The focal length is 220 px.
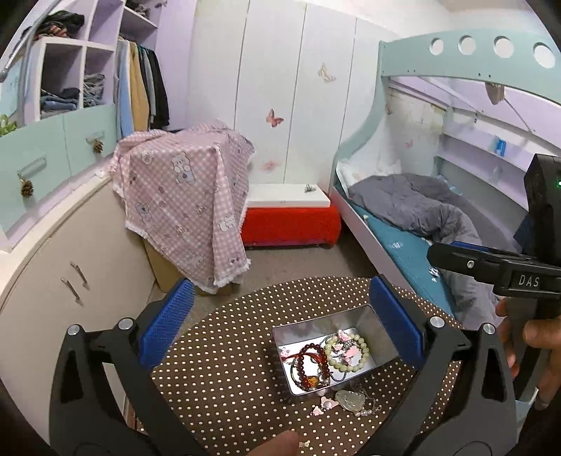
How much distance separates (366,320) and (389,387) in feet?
0.377

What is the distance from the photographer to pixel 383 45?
43.38 inches

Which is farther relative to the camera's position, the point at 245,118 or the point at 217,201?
the point at 245,118

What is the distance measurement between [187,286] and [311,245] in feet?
5.073

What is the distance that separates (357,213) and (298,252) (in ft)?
1.661

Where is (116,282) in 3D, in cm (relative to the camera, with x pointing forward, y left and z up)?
(65.7, 66.8, -26.3)

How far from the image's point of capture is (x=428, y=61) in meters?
0.760

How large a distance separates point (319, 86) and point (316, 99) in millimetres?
105

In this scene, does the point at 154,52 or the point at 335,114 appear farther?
the point at 335,114

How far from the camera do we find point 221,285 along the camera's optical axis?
867 millimetres

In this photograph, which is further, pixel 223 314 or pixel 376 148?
pixel 376 148

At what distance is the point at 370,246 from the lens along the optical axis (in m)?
1.124

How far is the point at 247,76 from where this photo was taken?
1.203 metres

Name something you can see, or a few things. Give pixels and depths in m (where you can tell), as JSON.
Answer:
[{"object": "beige cabinet", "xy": [53, 290]}, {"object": "red bench", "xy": [291, 225], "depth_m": 1.417}, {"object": "pale jade pendant", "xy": [350, 400]}, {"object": "brown dotted cloth", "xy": [224, 355], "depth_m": 0.248}, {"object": "bunk bed", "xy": [413, 210], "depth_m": 1.082}, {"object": "dark red bead bracelet", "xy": [310, 365]}]

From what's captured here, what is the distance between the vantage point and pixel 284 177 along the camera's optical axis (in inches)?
63.59

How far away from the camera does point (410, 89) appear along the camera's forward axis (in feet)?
4.346

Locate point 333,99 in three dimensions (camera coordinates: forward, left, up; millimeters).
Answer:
(1358, -371, 846)

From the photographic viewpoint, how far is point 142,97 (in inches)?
31.18
